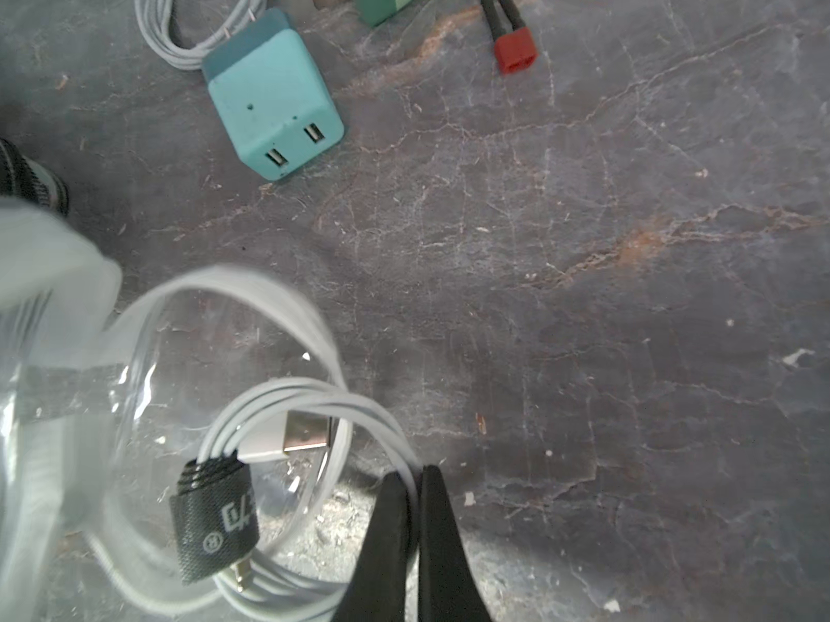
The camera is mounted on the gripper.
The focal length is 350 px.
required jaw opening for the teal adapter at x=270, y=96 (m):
0.04
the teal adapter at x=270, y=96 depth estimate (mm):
130
